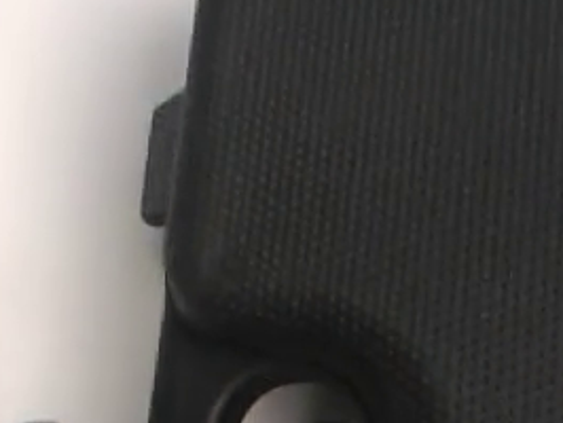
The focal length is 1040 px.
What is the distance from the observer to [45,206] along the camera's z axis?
22.7 centimetres

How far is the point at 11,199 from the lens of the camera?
8.99 inches

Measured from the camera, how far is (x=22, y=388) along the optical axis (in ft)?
0.714

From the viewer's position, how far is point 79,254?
22.4 cm

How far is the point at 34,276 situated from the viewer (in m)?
0.224

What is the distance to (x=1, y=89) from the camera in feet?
0.769

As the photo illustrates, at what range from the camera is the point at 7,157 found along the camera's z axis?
9.07 inches
